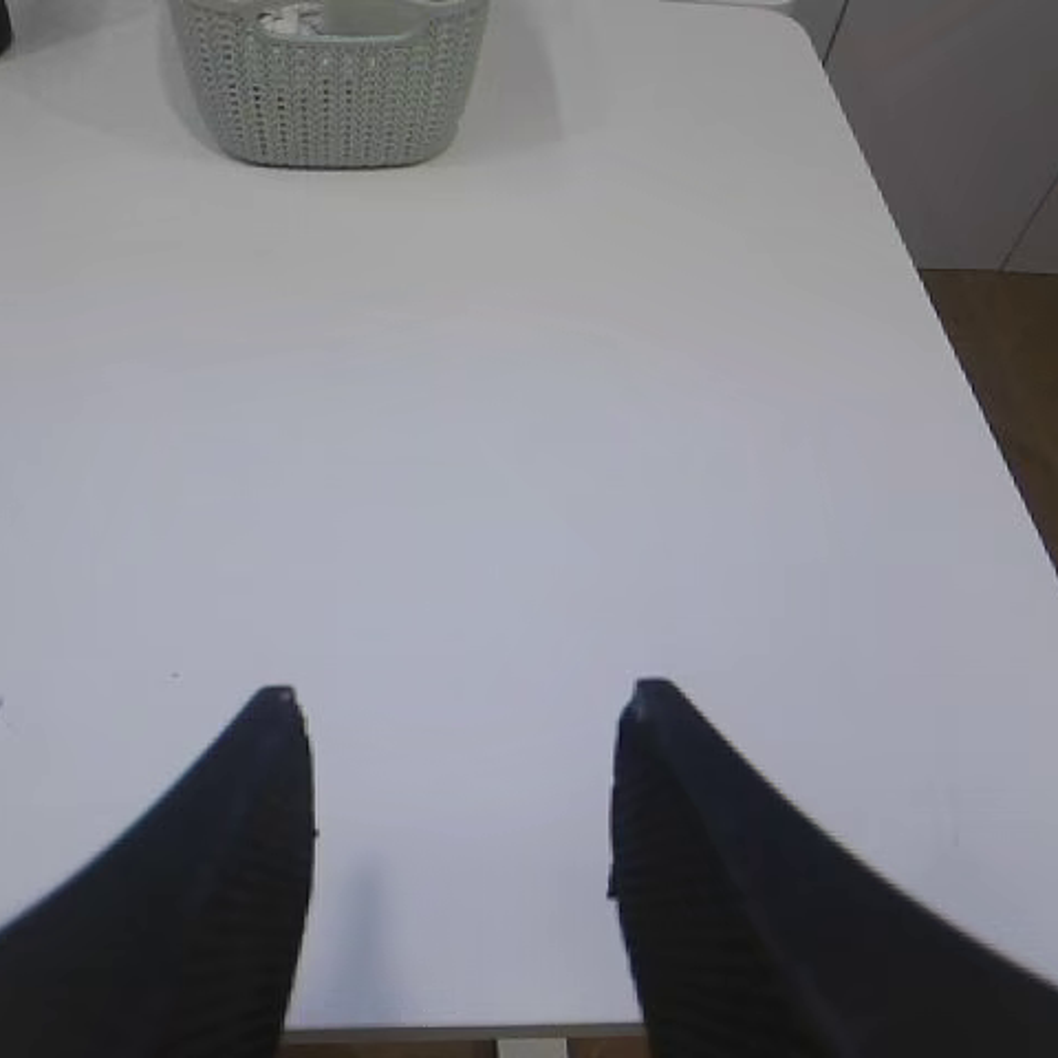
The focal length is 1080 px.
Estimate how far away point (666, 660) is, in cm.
38.5
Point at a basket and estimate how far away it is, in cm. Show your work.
Position in the image: (364, 93)
Edge pixels: (192, 83), (470, 83)
Span in pixels = 470 − 192 = 278 px
Real span ≈ 13.1 cm
Distance from the camera = focal length × real span ÷ span in pixels = 1080 × 13.1 ÷ 278 = 50.9 cm
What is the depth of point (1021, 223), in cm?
159.6
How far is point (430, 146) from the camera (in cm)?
54.8
